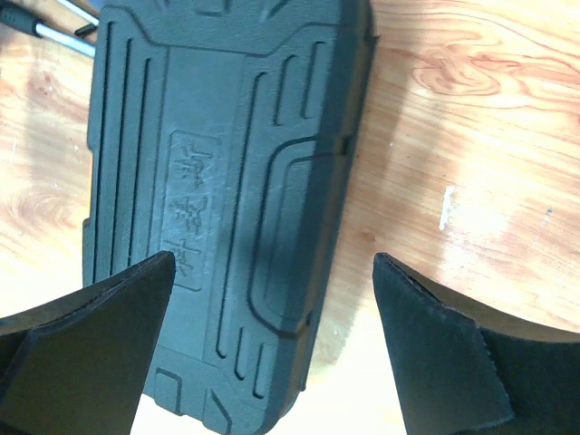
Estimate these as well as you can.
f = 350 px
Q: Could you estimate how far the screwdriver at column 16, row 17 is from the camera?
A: The depth at the screwdriver at column 16, row 17 is 25.8 centimetres.
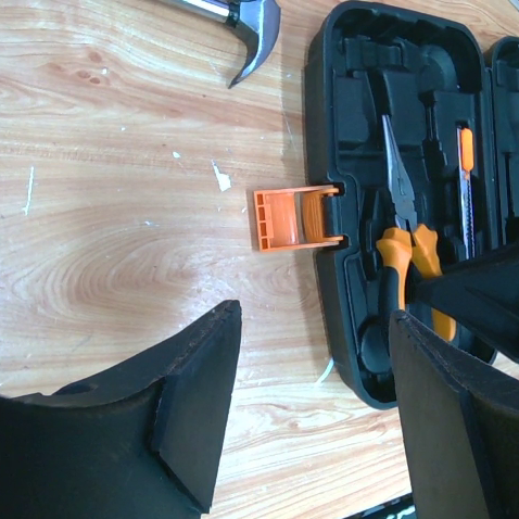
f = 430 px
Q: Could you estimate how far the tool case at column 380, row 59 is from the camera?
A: The depth at the tool case is 29.4 centimetres.
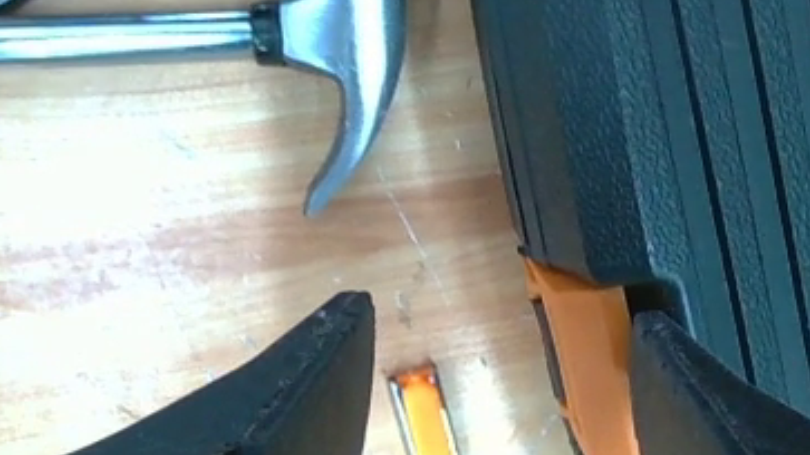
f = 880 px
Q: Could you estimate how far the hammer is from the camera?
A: The depth at the hammer is 17.0 centimetres.
